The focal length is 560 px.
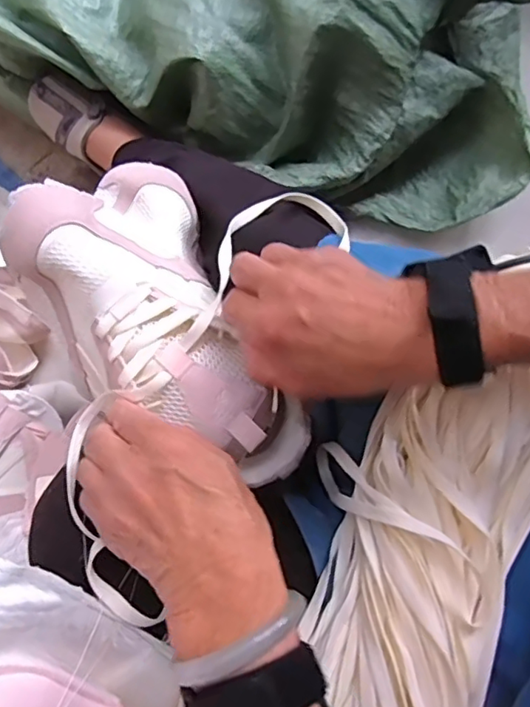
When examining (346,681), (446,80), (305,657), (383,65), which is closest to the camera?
(305,657)

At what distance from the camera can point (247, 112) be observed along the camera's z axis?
26.17 inches

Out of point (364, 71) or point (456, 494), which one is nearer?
point (456, 494)

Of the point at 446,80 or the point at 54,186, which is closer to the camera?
the point at 54,186

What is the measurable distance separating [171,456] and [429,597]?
166 millimetres

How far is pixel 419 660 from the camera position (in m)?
0.31

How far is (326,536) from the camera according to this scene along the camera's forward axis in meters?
0.39

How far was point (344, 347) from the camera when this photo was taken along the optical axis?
290mm

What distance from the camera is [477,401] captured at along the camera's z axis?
0.34 metres

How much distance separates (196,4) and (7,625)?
0.64 meters

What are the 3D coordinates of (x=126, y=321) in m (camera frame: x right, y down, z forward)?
(-0.086, -0.021, 0.339)

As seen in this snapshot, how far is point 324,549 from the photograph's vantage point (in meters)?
0.38

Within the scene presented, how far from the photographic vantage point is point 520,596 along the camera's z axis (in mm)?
328

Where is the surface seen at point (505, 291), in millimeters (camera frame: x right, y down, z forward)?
(115, -31, 282)

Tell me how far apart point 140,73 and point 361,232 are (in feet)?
1.13

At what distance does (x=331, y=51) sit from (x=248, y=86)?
10.0 centimetres

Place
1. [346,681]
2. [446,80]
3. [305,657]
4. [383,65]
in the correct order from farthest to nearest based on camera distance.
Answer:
[446,80] > [383,65] > [346,681] > [305,657]

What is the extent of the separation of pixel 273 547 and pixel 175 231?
0.824 ft

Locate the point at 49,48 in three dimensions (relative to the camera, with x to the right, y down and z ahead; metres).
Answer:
(-0.259, -0.367, 0.643)

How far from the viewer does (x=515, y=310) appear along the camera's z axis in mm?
276

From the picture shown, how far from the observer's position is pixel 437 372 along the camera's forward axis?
290 mm

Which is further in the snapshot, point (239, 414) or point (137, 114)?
point (137, 114)

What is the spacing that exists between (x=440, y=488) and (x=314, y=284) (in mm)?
142
